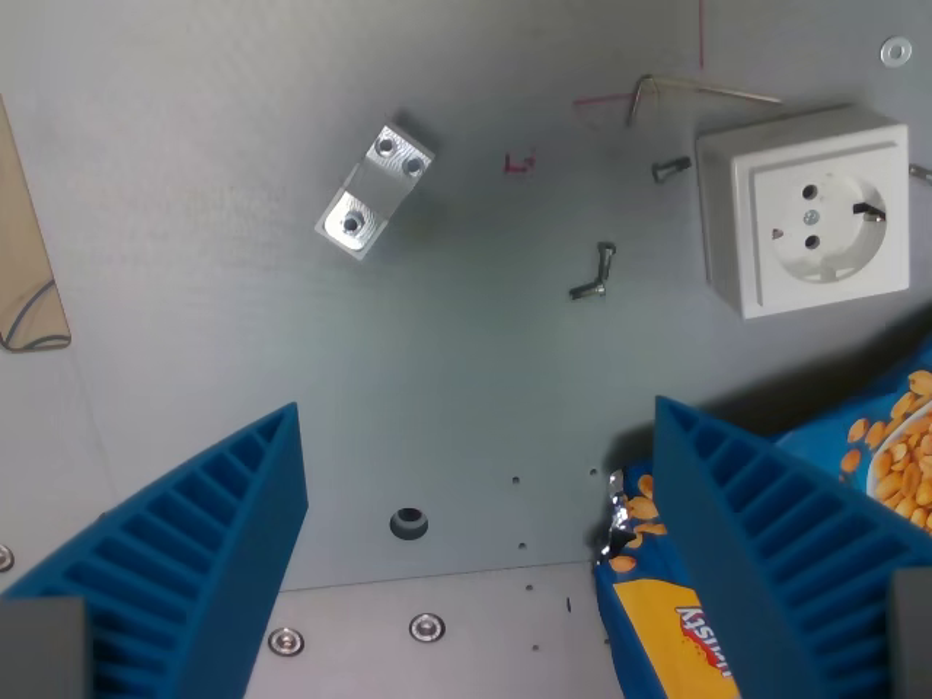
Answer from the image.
1. Report the point-to-point distance between the small aluminium block at (374, 191) and the small screw at (672, 171).
1) 21.8 cm
2) 12.1 cm
3) 6.7 cm
2
2. What's the overall length of the small aluminium block?
1) 3.0 cm
2) 5.2 cm
2
3. The grey metal desk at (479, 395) or the white wall socket: which one is farther away from the camera?
1) the grey metal desk
2) the white wall socket
1
4. Please work out how wide the small aluminium block is.
2.2 cm
